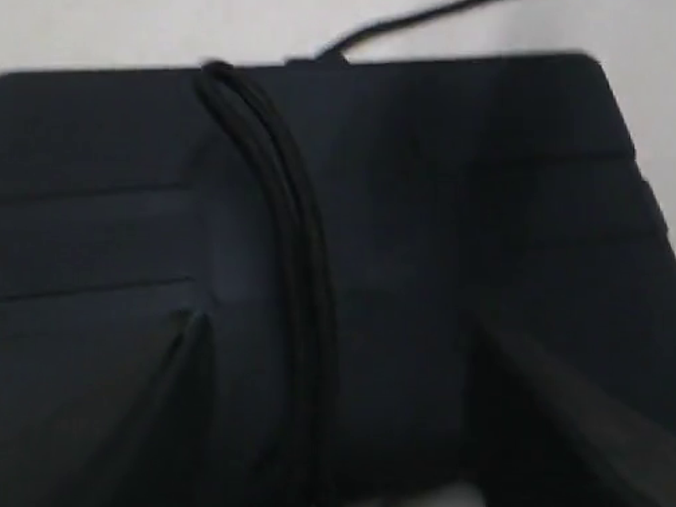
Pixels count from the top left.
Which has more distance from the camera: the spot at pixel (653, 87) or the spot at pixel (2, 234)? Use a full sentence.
Measured from the camera, the farther of the spot at pixel (2, 234) and the spot at pixel (653, 87) is the spot at pixel (653, 87).
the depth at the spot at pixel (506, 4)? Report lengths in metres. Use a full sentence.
The spot at pixel (506, 4) sits 0.38 meters from the camera.
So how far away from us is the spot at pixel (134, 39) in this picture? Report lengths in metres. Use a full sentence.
In camera coordinates, the spot at pixel (134, 39) has a depth of 0.35 meters.
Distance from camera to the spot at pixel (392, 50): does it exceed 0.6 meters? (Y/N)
N.
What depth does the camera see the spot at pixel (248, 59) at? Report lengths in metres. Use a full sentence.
From the viewpoint of this photo, the spot at pixel (248, 59) is 0.35 meters away.
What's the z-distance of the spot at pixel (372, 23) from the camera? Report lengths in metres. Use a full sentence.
The spot at pixel (372, 23) has a depth from the camera of 0.37 meters.
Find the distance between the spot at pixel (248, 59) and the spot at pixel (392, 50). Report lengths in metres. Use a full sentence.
Measured in 3D, the distance from the spot at pixel (248, 59) to the spot at pixel (392, 50) is 0.08 meters.
